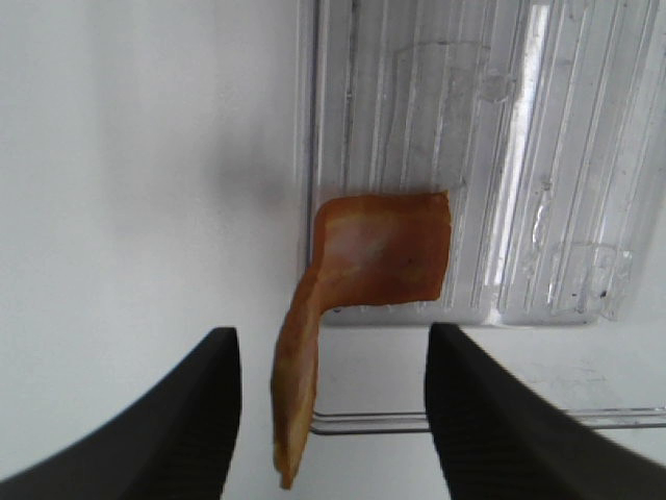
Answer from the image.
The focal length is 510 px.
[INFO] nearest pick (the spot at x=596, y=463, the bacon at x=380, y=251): the spot at x=596, y=463
